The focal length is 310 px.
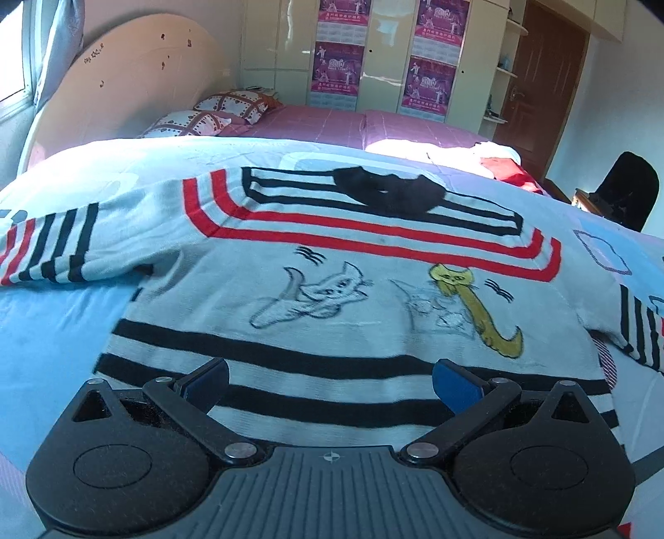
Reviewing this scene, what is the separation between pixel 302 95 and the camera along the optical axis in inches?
86.64

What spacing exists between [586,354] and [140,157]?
2.300ft

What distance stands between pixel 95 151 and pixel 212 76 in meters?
1.561

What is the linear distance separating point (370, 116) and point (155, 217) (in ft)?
5.646

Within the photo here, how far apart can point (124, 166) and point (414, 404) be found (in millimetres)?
556

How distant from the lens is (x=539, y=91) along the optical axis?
2.182m

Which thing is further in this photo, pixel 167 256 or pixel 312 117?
pixel 312 117

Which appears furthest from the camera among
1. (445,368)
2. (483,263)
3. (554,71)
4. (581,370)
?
(554,71)

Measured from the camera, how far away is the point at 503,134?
2.604 meters

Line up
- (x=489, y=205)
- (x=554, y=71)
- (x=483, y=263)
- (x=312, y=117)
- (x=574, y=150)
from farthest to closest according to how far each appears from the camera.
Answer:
1. (x=574, y=150)
2. (x=554, y=71)
3. (x=312, y=117)
4. (x=489, y=205)
5. (x=483, y=263)

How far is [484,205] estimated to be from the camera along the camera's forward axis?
415 mm

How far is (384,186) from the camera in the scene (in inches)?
16.34

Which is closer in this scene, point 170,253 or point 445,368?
point 445,368

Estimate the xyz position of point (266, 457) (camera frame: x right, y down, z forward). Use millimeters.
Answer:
(-15, 37, 60)

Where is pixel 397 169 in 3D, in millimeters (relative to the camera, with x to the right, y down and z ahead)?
(105, -195, 474)

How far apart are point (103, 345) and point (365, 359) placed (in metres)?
0.208

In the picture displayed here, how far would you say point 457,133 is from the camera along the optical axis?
1.695 metres

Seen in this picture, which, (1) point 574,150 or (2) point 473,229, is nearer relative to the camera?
(2) point 473,229

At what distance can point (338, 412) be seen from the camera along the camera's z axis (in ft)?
0.613

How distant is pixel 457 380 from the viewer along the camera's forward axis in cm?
11.5

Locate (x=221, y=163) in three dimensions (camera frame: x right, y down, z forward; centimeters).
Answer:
(-17.5, -19.8, 43.7)

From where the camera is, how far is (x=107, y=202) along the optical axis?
33.2 cm

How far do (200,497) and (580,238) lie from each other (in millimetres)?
624
